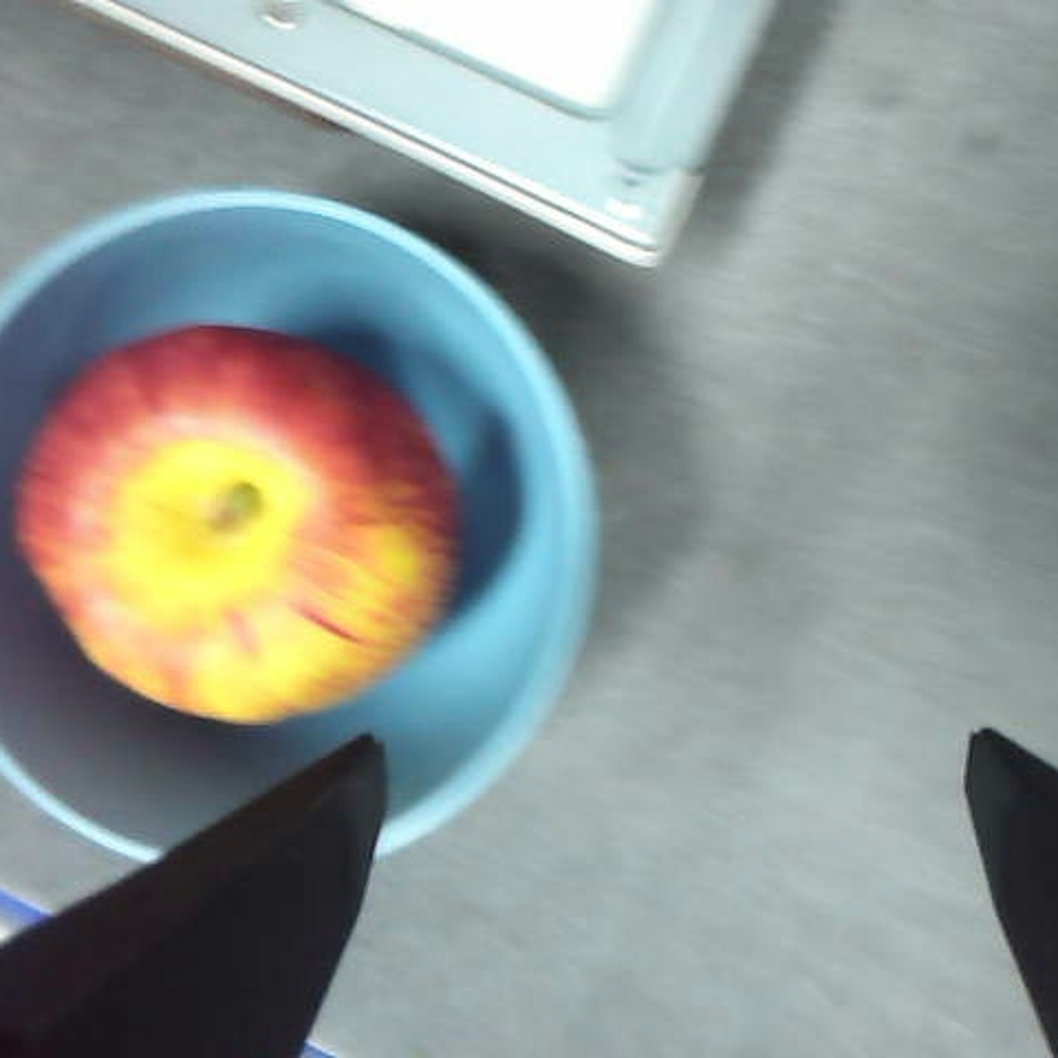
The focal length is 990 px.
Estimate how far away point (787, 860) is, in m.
0.226
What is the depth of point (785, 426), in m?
0.230
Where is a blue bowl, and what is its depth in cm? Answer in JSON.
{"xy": [135, 772], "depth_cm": 18.9}
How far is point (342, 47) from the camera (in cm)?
19.3
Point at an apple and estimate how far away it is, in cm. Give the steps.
Location: (239, 508)
Opposite edges: (132, 344), (350, 692)
Size in pixels = √((350 − 132)² + (692 − 344)²) = 411 px
Real size ≈ 7.0 cm
Distance = focal length × real size ÷ size in pixels = 990 × 7.0 ÷ 411 = 16.9 cm
